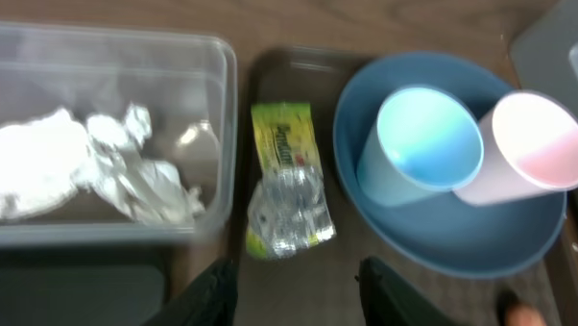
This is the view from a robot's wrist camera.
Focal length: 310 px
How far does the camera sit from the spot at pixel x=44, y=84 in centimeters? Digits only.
23.9
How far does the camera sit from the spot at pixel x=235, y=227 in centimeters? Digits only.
25.6
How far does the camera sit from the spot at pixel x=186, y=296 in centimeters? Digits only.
6.8
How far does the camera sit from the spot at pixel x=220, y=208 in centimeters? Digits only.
16.6
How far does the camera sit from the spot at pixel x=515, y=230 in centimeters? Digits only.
25.1
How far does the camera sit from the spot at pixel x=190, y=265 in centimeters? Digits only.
24.2
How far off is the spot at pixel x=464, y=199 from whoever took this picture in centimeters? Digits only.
28.0
